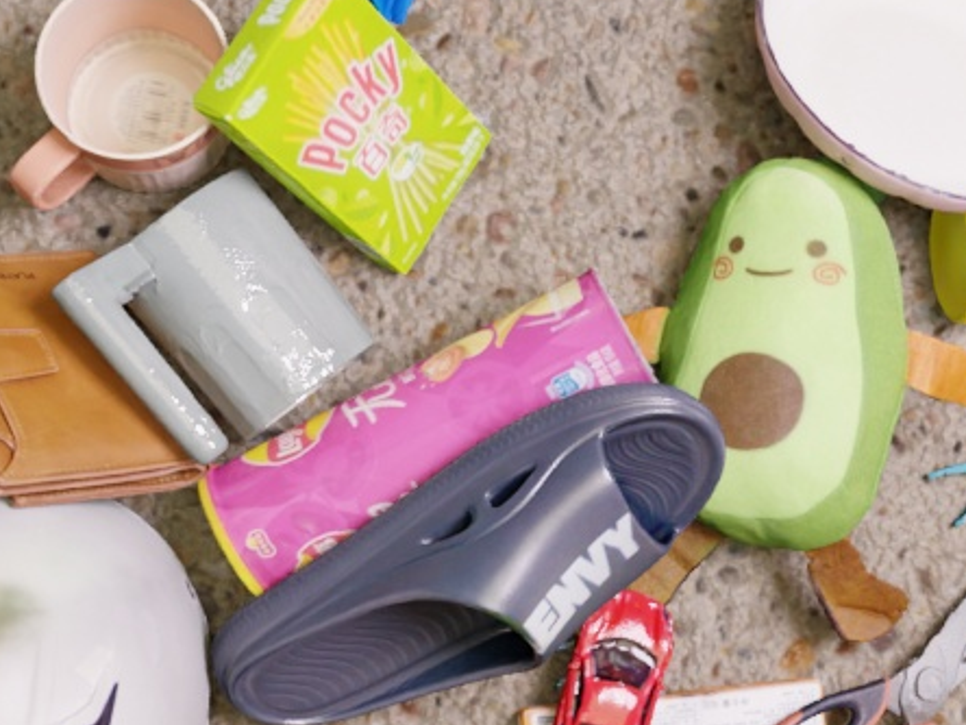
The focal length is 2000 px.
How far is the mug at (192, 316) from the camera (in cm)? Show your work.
Edges: (144, 229), (289, 417)
Physical size parallel to the image plane ~ 11.0 cm
Size in pixels = sqrt((289 - 144)**2 + (417 - 229)**2) = 237 px
Distance = focal length * physical size / size in pixels = 2000 * 11.0 / 237 = 92.8 cm
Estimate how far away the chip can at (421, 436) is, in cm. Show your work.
Edges: (215, 541), (624, 320)
Physical size parallel to the image plane ~ 21.9 cm
Size in pixels = sqrt((624 - 215)**2 + (541 - 320)**2) = 465 px
Distance = focal length * physical size / size in pixels = 2000 * 21.9 / 465 = 94.2 cm
